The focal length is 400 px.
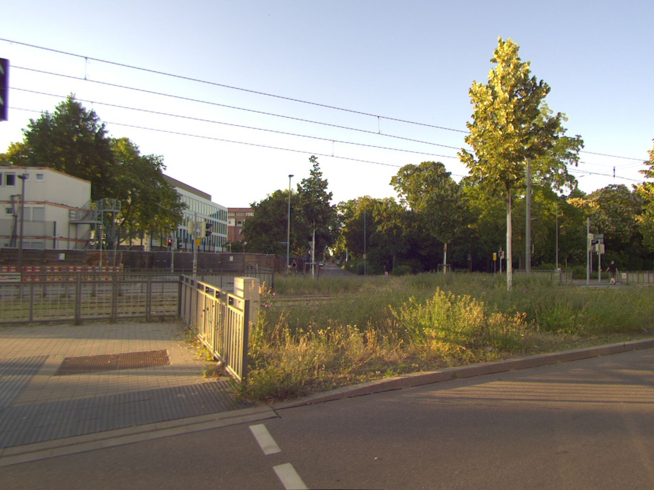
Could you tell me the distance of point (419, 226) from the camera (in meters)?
51.6

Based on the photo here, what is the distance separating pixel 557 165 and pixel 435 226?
3467 cm

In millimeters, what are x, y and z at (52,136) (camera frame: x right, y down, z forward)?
(-28908, -10941, 43182)

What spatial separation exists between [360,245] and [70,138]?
43355 millimetres

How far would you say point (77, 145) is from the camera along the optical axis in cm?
4433

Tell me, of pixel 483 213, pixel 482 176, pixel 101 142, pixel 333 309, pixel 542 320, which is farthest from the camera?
pixel 483 213

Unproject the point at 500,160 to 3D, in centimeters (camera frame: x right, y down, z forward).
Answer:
(414, -193, 950)

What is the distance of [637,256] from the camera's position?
56.6 meters

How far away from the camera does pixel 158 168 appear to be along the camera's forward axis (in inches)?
2345

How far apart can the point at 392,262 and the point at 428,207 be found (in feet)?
101

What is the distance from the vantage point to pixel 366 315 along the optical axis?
711 centimetres

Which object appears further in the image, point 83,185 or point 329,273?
point 83,185

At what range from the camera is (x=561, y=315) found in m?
7.56

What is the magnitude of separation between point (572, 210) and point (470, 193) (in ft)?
42.6

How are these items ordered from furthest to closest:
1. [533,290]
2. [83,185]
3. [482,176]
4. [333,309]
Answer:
1. [83,185]
2. [482,176]
3. [533,290]
4. [333,309]

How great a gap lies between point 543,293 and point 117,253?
3217cm

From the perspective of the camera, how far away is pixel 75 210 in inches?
1512

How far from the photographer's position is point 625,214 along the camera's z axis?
5192 centimetres

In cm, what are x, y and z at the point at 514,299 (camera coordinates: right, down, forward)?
(368, 103, 778)

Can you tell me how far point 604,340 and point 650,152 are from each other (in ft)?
36.6

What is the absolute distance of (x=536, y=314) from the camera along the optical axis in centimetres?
770

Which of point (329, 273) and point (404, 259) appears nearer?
point (329, 273)

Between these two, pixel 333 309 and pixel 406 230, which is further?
pixel 406 230
